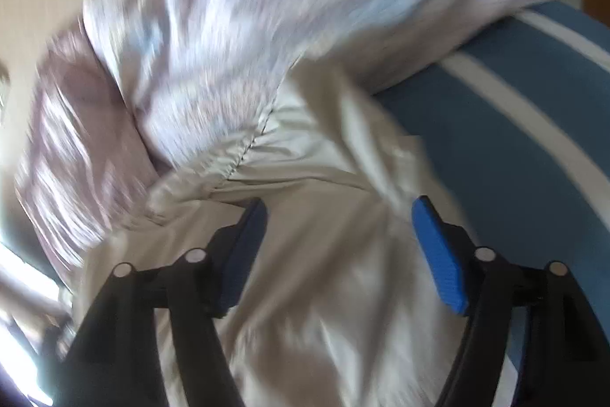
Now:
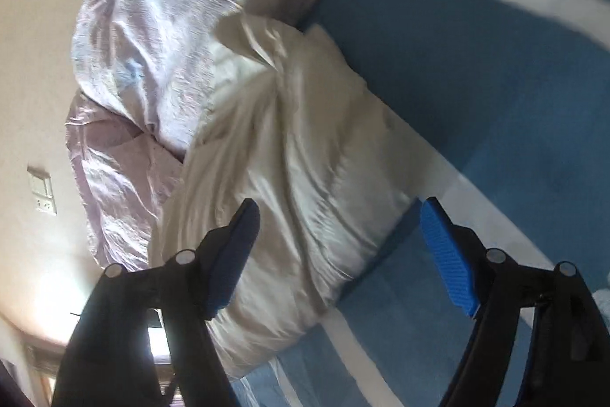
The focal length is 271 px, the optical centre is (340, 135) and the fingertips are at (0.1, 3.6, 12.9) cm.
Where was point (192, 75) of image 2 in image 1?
[220, 91]
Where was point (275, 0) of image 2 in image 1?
[365, 67]
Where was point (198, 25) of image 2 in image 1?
[262, 41]
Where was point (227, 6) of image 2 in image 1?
[306, 40]
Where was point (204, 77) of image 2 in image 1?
[233, 103]
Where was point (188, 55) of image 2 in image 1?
[229, 66]
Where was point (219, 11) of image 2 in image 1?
[295, 39]
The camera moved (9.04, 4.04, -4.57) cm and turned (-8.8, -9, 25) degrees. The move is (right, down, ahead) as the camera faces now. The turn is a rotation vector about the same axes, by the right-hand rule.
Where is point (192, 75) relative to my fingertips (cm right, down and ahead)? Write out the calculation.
Match in image 1: (220, 91)
Lens distortion: too large to triangulate
Estimated depth ≈ 29.0 cm
Right of the camera ≈ -18.1 cm
Down from the camera ≈ -7.3 cm
Offset = (right, down, depth) - fingertips = (-18.1, -7.3, 29.0) - (0.1, 3.6, 12.9) = (-18.2, -10.9, 16.1) cm
Between the fingers? no
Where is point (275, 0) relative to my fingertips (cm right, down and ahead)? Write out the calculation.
Match in image 1: (365, 67)
Lens distortion: too large to triangulate
Estimated depth ≈ 26.8 cm
Right of the camera ≈ -7.2 cm
Down from the camera ≈ -14.9 cm
Offset = (right, down, depth) - fingertips = (-7.2, -14.9, 26.8) - (0.1, 3.6, 12.9) = (-7.3, -18.5, 13.9) cm
Between the fingers? no
